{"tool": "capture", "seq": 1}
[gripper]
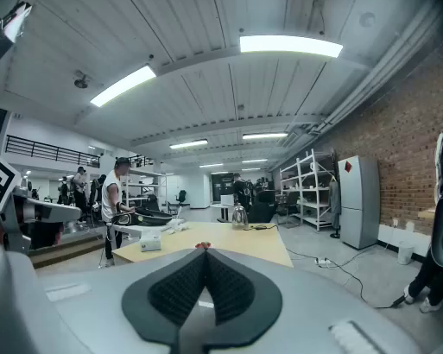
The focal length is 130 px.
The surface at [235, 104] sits 256 cm from the camera.
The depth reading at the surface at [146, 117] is 258 cm.
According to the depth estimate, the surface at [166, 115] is 266 cm from the camera.
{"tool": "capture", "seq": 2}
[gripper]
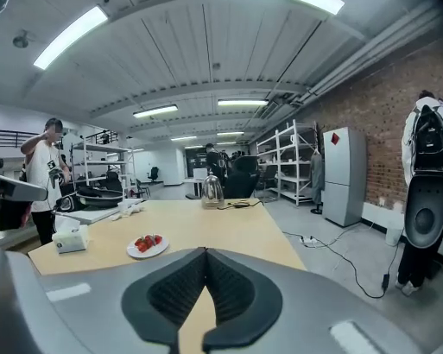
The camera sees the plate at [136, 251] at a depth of 34 cm.
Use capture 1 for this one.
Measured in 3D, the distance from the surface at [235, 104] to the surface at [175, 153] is 328 cm.
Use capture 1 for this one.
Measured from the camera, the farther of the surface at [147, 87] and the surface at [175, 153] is the surface at [175, 153].
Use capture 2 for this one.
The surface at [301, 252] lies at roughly 129 cm from the camera.
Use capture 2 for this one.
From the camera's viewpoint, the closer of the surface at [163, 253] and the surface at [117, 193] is the surface at [163, 253].
